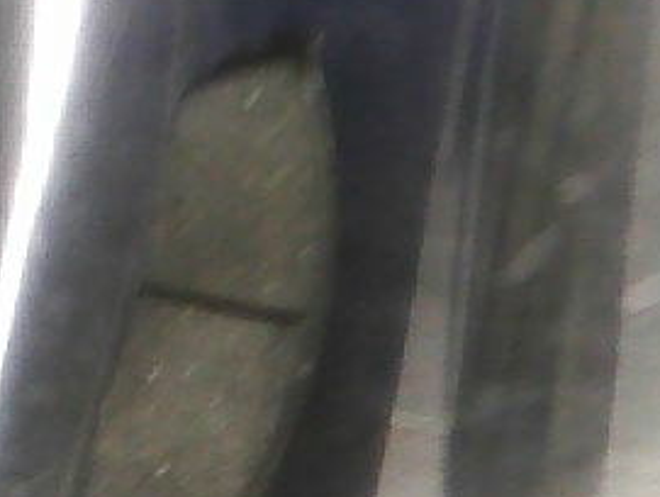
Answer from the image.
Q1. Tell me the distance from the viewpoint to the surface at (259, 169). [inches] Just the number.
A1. 9.3

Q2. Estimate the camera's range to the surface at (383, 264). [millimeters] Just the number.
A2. 250

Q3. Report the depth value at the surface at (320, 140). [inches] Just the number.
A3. 9.3

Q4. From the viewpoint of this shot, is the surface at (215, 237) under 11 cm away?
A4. No.

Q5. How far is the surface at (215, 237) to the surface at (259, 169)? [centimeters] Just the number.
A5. 1.6

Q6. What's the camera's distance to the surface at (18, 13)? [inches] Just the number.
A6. 10.0

